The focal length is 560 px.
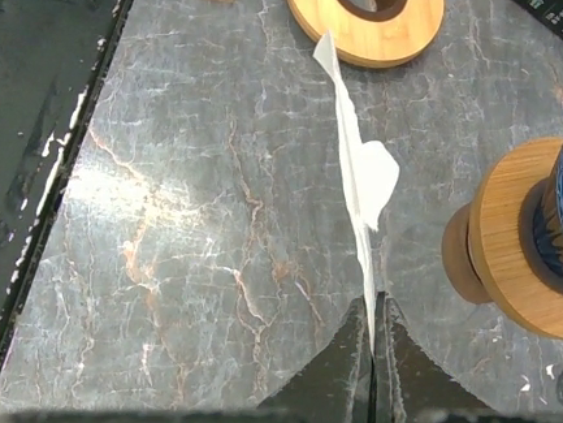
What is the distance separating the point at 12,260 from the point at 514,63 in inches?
15.31

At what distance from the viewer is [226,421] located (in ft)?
0.112

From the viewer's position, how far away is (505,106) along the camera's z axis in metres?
0.436

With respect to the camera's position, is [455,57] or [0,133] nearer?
[0,133]

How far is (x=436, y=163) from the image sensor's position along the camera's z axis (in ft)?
1.351

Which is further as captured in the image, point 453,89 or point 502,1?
point 502,1

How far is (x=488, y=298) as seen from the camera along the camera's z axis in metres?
0.272

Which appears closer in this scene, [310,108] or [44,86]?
[44,86]

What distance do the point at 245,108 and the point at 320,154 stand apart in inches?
2.31

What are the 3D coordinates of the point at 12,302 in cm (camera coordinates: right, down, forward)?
(-14.7, 5.2, 34.0)

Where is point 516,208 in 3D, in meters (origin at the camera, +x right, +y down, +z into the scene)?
(0.110, -0.002, 0.249)

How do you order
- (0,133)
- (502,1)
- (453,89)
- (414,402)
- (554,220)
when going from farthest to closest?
(502,1), (453,89), (0,133), (554,220), (414,402)

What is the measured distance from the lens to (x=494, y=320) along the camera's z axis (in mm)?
389

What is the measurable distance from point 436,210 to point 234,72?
171mm

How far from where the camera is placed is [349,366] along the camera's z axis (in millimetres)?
93

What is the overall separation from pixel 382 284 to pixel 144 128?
0.185m

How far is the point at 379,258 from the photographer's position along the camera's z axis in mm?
385

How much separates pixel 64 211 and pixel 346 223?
0.173 metres

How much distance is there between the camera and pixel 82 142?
0.369m

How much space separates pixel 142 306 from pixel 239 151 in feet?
0.382

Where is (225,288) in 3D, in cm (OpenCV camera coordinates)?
(-3.3, 4.8, 36.2)

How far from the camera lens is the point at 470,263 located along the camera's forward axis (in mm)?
268

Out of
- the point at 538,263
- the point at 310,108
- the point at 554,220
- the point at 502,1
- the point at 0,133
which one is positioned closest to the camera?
the point at 554,220
